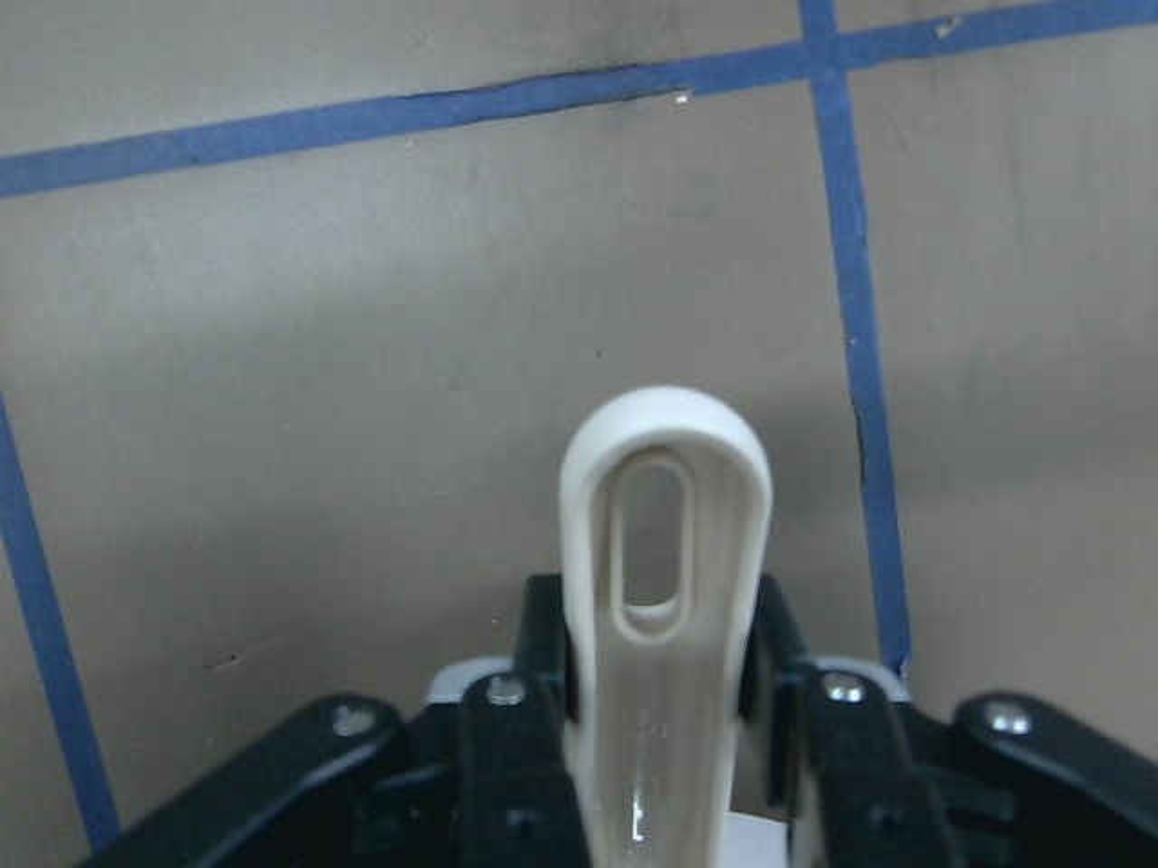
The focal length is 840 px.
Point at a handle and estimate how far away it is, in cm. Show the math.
Position in the image: (657, 660)
Edges: (569, 627), (748, 627)
Span in pixels = 748 - 569 = 179 px
Physical span: about 3.0 cm
Distance = focal length * physical span / span in pixels = 840 * 3.0 / 179 = 14.1 cm
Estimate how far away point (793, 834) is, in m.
0.107
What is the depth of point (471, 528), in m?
0.235
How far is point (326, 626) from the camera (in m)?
0.235
